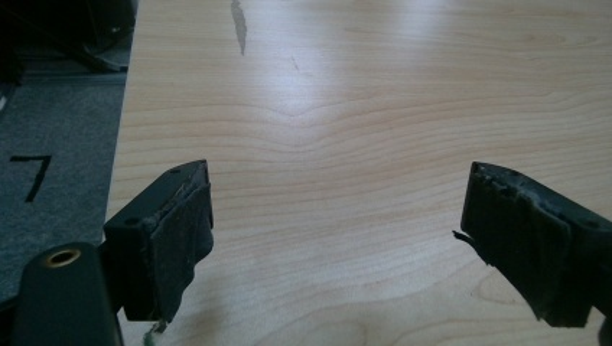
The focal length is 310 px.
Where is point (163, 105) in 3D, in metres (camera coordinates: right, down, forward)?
(-0.078, -0.037, 0.170)

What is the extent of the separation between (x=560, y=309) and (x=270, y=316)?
8.4 centimetres

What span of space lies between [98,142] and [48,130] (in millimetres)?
173

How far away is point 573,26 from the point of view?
14.23 inches

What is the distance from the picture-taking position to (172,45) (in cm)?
20.8

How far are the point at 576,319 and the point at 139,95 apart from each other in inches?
7.80

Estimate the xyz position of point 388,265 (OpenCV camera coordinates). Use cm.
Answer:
(3.5, 3.9, 13.1)

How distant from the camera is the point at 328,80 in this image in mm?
211

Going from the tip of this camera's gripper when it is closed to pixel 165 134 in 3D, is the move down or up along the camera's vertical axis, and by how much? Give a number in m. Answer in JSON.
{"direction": "up", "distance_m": 0.027}

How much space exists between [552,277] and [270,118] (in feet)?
0.467

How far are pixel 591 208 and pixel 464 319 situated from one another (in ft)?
0.377

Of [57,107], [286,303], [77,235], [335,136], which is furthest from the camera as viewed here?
[57,107]

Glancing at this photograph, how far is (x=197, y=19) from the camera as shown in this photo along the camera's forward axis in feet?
0.770

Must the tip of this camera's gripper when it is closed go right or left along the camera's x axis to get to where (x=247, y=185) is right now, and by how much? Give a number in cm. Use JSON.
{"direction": "left", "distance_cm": 3.7}

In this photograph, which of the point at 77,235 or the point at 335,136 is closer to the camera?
the point at 335,136

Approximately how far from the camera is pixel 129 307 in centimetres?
6.9

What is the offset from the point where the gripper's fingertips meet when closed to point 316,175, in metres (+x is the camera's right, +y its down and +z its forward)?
(-0.004, -0.007, 0.043)

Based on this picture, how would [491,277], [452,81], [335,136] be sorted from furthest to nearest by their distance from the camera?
[452,81] → [335,136] → [491,277]

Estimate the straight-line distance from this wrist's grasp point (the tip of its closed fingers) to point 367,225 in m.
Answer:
0.037

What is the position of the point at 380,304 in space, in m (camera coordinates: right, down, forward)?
(0.028, 0.051, 0.120)

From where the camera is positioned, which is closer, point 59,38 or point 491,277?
point 491,277

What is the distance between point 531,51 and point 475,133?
0.173 m

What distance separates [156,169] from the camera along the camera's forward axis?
0.143 m

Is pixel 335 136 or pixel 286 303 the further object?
pixel 335 136

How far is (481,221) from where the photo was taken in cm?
8.9

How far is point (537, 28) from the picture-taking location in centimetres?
34.0

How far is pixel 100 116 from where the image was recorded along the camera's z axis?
1085mm
